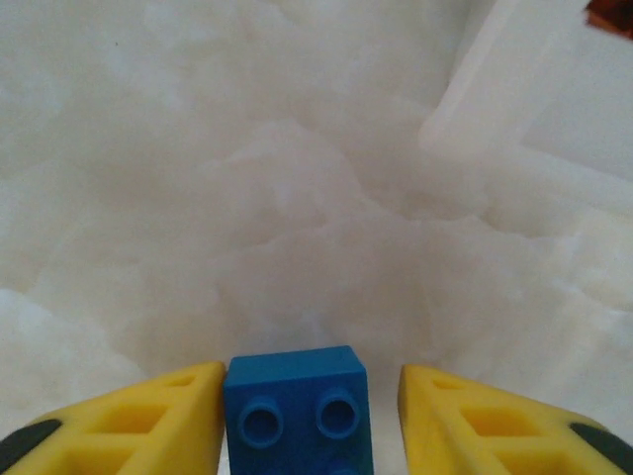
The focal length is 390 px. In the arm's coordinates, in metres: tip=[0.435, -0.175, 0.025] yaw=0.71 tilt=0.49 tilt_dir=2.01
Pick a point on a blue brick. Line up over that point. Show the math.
Blue brick: at (298, 405)
Spot straight below the gripper: (313, 382)
Gap right in the image ≈ -0.005 m
Gap up in the image ≈ 0.000 m
Image right, in the arm's axes = (cos(yaw), sin(yaw)) = (cos(0.71), sin(0.71)) = (0.758, 0.652)
Image up, in the arm's axes = (-sin(yaw), cos(yaw)) = (-0.652, 0.758)
Move = gap right · image right + gap up · image up = -0.005 · (0.758, 0.652) + 0.000 · (-0.652, 0.758) = (-0.004, -0.003) m
Target = tip + move = (0.435, -0.175) + (-0.004, -0.003) = (0.431, -0.178) m
Distance to move = √((-0.004)² + (-0.003)²) = 0.005 m
Lined up before the move (within 0.02 m)? 0.005 < 0.02, so yes
